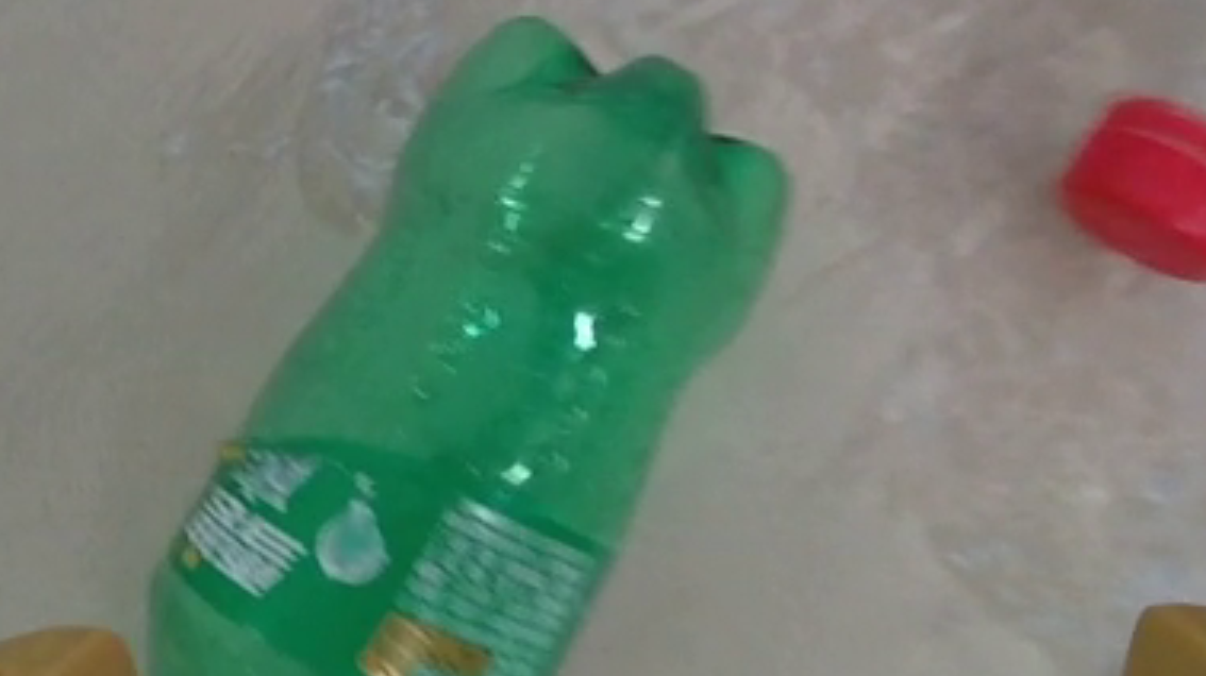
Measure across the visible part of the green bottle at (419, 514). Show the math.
Real size ≈ 5.6 cm
Opposite edges: (248, 422), (588, 605)
Apparent size = √((588 − 248)² + (605 − 422)²) = 386 px
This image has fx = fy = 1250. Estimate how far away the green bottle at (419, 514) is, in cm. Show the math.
Depth = focal length × real size ÷ apparent size = 1250 × 5.6 ÷ 386 = 18.1 cm
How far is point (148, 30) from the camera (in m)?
0.254
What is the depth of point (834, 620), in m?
0.219
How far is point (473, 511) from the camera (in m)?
0.168
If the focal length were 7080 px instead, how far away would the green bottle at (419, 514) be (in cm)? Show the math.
Depth = focal length × real size ÷ apparent size = 7080 × 5.6 ÷ 386 = 102.7 cm
